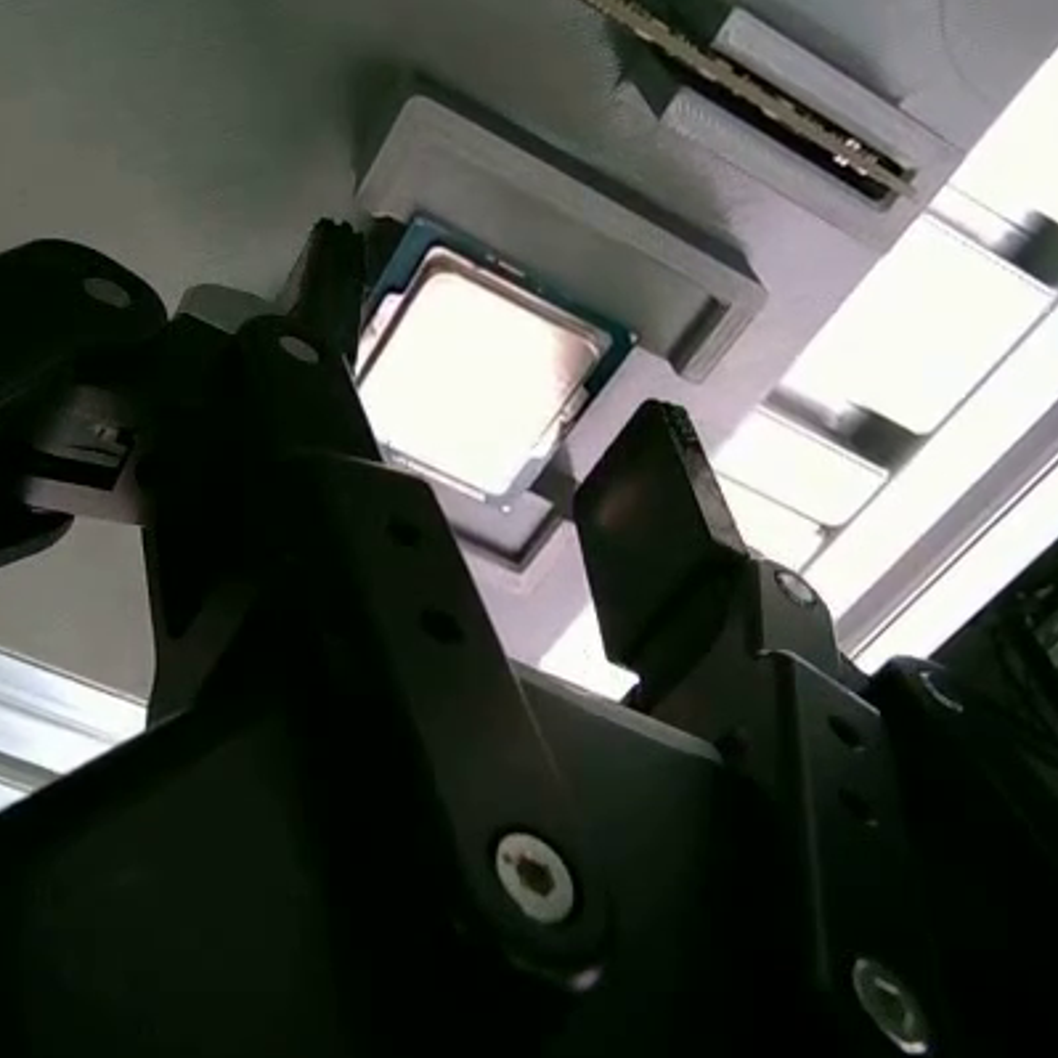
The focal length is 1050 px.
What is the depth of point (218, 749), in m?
0.072
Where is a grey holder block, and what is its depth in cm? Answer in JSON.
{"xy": [452, 163], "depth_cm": 14.0}
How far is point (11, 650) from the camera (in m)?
0.216
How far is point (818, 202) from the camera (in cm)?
12.8
